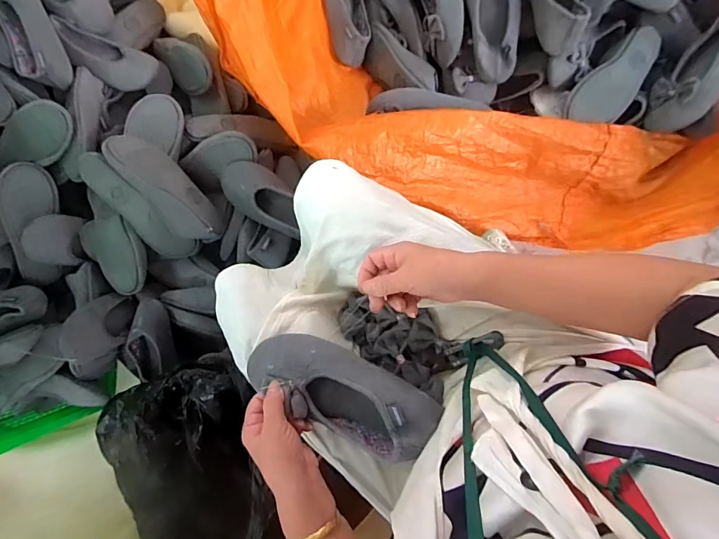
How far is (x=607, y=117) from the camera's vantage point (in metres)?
0.820

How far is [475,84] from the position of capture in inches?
33.21

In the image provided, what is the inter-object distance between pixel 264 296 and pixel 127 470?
564mm

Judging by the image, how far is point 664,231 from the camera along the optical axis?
2.596 ft

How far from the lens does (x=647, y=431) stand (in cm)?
24.0

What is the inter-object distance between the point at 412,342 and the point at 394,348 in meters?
0.023

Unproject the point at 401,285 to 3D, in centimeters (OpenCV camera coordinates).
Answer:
(4.5, 1.8, 46.7)

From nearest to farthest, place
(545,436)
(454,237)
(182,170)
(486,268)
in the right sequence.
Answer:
(545,436)
(486,268)
(454,237)
(182,170)

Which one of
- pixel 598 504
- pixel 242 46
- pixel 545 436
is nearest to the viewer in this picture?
pixel 598 504

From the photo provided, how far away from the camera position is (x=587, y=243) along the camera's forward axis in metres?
0.816

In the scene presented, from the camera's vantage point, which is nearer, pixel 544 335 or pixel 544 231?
pixel 544 335

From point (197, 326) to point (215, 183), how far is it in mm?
281

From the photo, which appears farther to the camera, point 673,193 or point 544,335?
point 673,193

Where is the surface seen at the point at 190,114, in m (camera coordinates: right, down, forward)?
(-0.375, -0.344, 0.922)

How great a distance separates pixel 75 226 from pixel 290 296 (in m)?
0.586

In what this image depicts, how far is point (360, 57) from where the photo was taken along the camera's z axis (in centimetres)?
88.6

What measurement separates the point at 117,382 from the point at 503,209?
0.997m

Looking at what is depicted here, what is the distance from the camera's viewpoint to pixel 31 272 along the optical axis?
818 millimetres

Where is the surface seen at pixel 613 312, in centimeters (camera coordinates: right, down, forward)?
(22.3, 3.8, 38.7)

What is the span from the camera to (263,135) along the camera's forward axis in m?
0.860

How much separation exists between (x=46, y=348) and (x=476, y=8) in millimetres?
1026

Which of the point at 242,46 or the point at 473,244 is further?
the point at 242,46

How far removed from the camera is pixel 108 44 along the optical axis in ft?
2.758
